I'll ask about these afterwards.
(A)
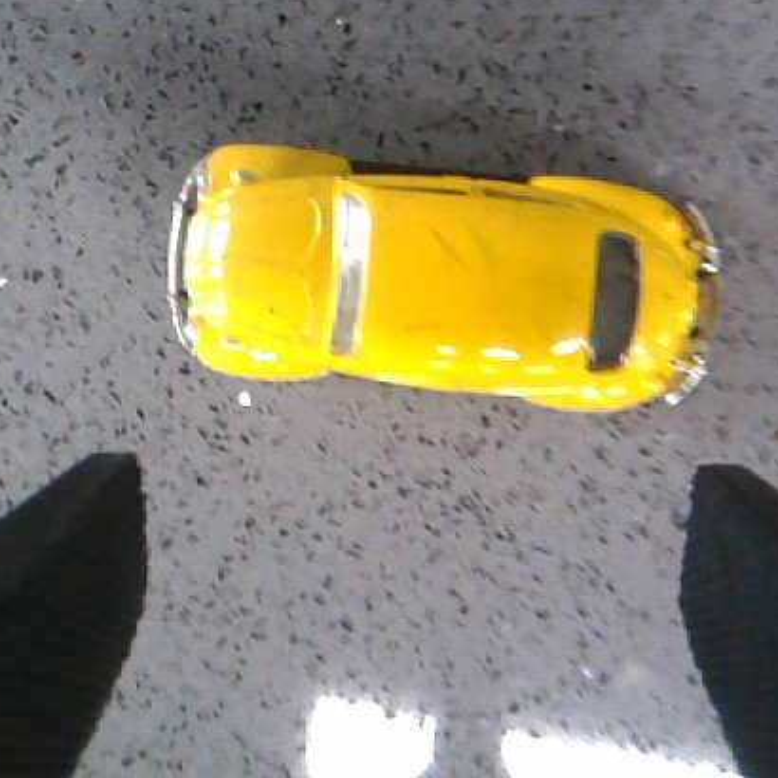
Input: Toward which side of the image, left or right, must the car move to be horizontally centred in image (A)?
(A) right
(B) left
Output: B
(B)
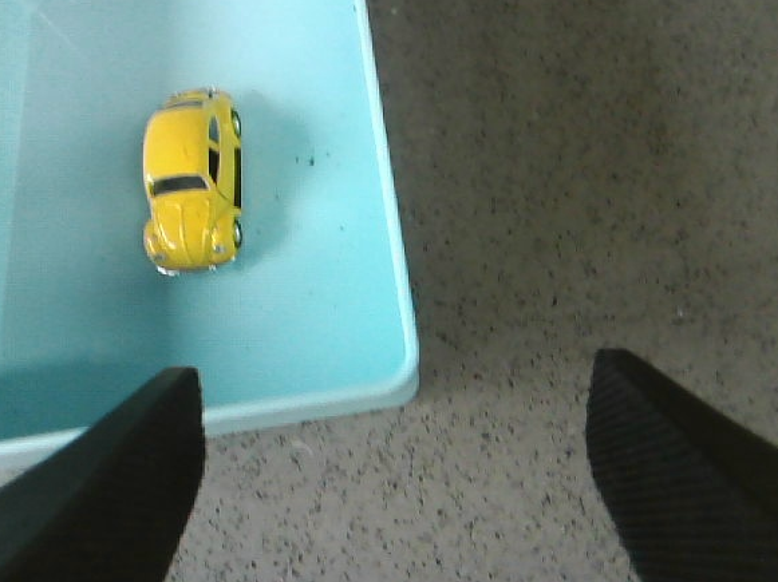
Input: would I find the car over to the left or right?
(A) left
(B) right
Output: A
